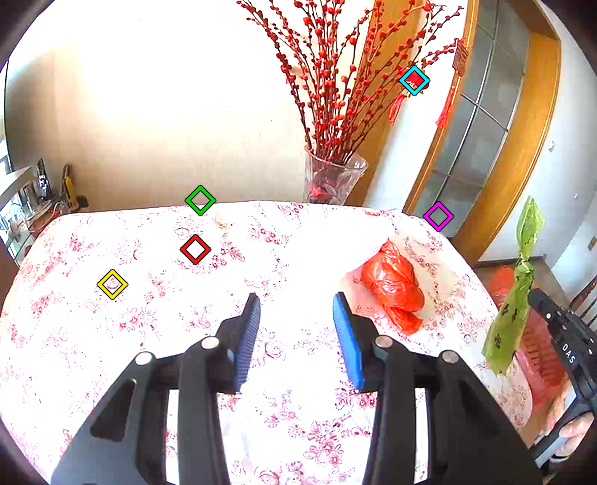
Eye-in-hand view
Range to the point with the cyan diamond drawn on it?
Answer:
About 6.3 inches.
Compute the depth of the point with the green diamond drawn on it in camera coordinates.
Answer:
About 29.2 inches.
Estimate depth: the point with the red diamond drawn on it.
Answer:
About 9.0 inches.
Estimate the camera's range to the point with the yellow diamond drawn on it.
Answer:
About 6.8 inches.
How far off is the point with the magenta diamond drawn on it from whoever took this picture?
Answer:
About 55.0 inches.
